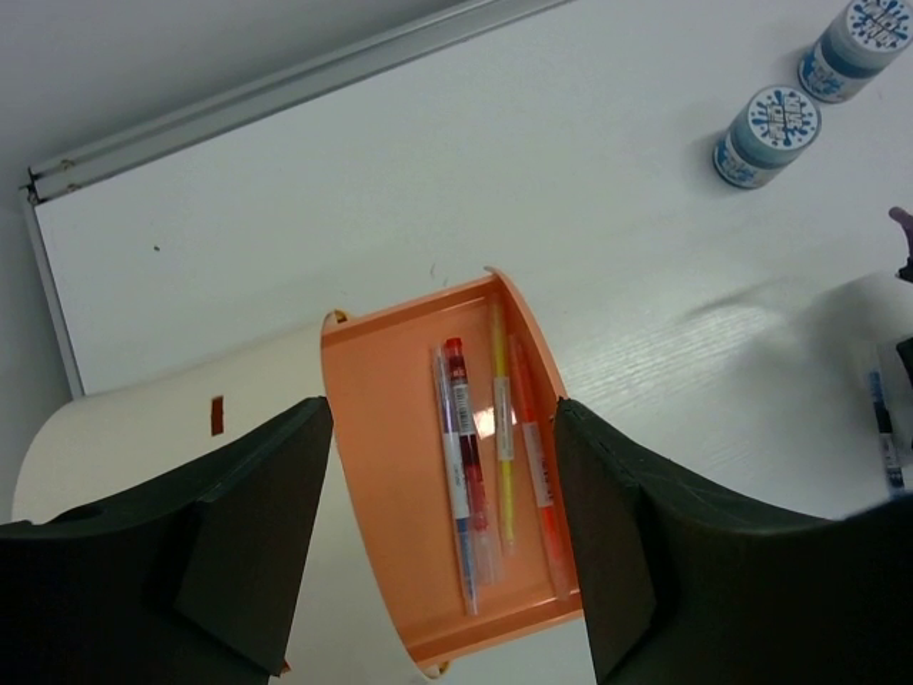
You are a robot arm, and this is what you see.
Am I to the right of the orange pen at column 524, row 406, meaning I should slide left? Return a boolean.
False
what's the side-to-side gap from the fingers to the yellow pen at column 500, row 336
Right by 30 mm.
Estimate depth: the yellow pen at column 500, row 336.
333 mm.
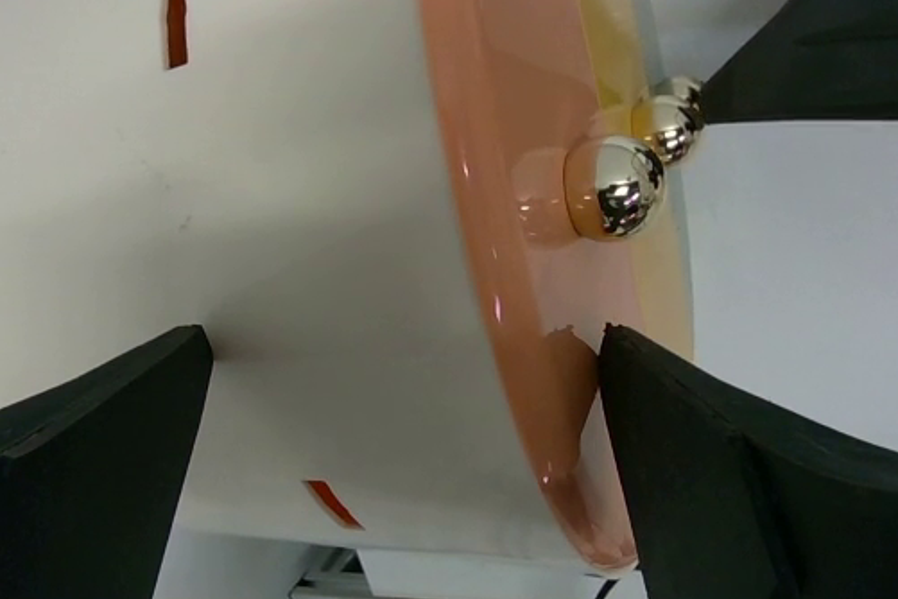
Am I to the right of the large cream-coloured drum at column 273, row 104, meaning I should slide left? Return a boolean.
True
Estimate depth: the large cream-coloured drum.
124 mm.
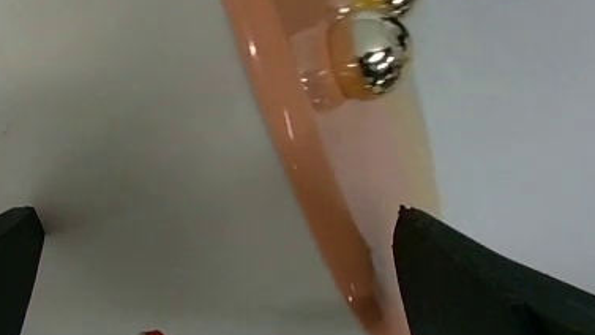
Am I to the right of the large cream-coloured drum, meaning I should slide left? Return a boolean.
True
Estimate depth: the large cream-coloured drum.
130 mm.
